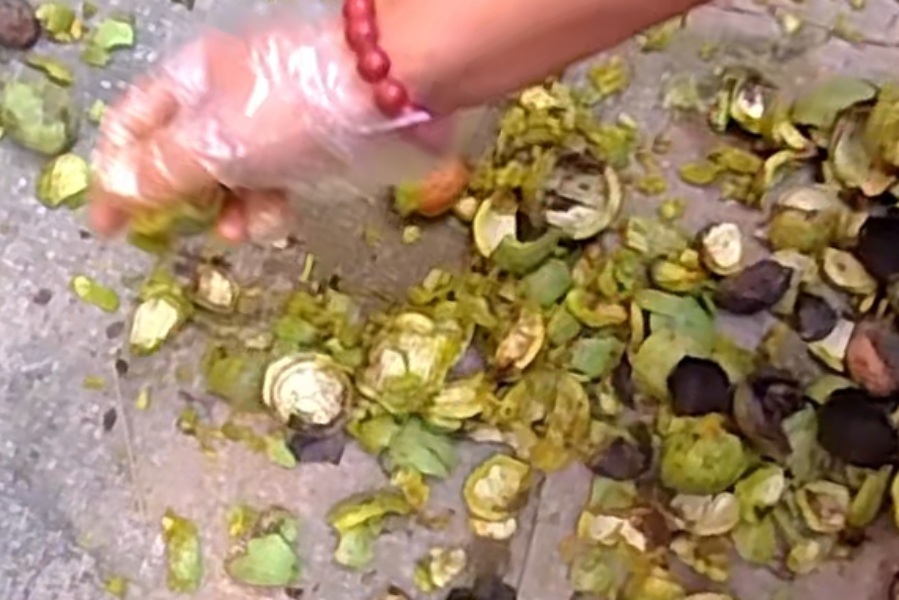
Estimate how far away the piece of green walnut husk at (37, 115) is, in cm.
60.6
